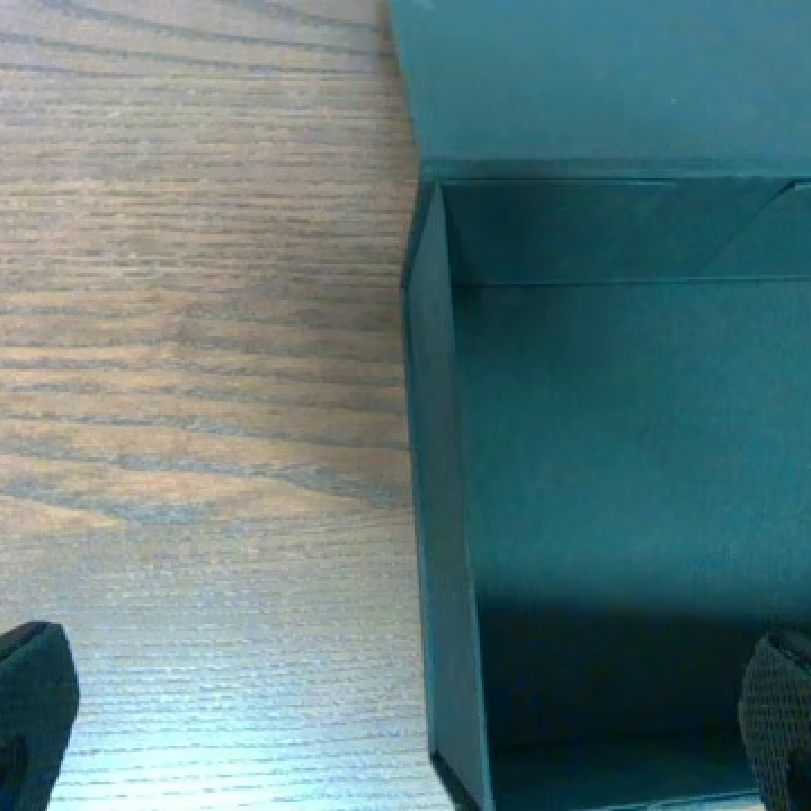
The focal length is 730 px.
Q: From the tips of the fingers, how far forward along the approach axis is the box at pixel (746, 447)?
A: ~18.3 cm
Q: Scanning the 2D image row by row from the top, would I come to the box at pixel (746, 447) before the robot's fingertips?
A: yes
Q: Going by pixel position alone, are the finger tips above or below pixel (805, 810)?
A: above
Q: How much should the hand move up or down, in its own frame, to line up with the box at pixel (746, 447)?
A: 7.0 cm down
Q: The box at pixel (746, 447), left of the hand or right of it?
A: right
